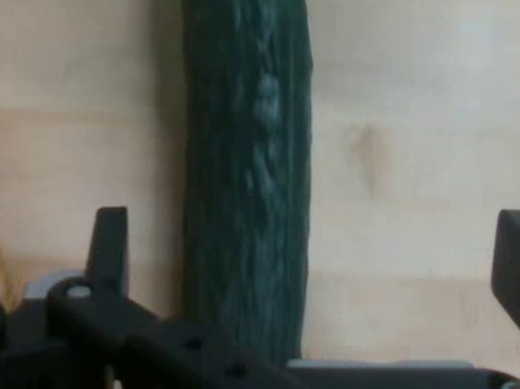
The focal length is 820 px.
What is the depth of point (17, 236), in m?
0.287
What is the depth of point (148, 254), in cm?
28.5
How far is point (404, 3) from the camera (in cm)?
29.9
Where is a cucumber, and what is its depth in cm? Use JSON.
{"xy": [244, 124], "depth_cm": 25.4}
